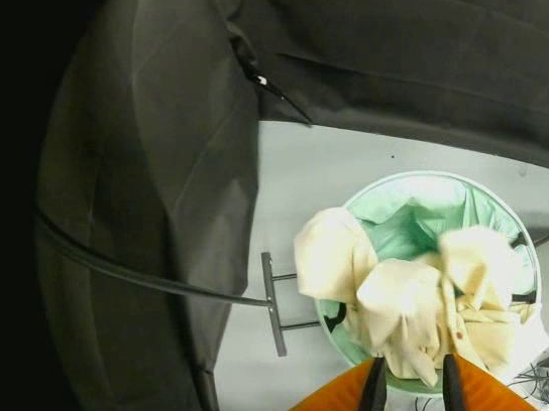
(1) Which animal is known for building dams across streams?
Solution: The beaver
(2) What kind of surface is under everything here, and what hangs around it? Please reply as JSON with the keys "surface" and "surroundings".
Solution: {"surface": "smooth, pale grey", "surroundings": "dark fabric sheets"}
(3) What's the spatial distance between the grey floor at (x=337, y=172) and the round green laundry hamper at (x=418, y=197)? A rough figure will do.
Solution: 537 mm
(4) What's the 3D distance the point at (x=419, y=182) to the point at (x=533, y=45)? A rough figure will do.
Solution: 589 mm
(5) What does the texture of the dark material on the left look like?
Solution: It looks creased and wrinkled, with visible fold lines.
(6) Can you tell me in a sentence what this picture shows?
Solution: A gripper with orange parts is over a round, pale green-lined container holding cream-coloured cloth, with dark fabric hanging along the left and top.
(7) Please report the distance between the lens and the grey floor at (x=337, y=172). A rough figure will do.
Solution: 1003 mm
